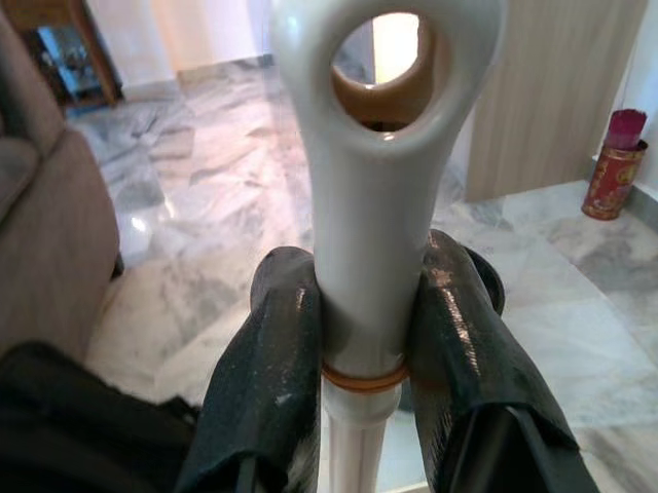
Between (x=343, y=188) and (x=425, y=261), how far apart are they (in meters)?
0.028

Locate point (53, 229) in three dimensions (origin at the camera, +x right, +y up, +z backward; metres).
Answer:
(-0.577, 0.030, -0.865)

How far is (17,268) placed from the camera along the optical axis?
78.6 cm

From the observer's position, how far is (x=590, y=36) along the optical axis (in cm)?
106.2

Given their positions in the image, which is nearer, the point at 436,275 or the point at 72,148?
the point at 436,275

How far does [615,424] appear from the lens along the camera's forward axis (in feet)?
2.603

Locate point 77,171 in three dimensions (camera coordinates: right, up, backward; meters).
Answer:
(-0.602, 0.173, -0.986)

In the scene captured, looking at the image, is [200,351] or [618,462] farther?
[200,351]

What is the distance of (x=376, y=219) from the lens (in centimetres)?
6.5

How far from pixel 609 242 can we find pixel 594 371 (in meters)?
0.440

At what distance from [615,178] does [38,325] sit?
1403mm

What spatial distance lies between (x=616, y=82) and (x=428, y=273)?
1418mm

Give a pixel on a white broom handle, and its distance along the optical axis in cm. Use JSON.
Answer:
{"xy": [371, 215], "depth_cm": 6.4}

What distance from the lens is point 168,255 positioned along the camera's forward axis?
131.3 centimetres

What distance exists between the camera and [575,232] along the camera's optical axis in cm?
118.8

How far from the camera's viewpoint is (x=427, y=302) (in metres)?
0.074

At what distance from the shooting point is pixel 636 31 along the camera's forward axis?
3.548 feet

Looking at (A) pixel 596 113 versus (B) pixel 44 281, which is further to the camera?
(A) pixel 596 113
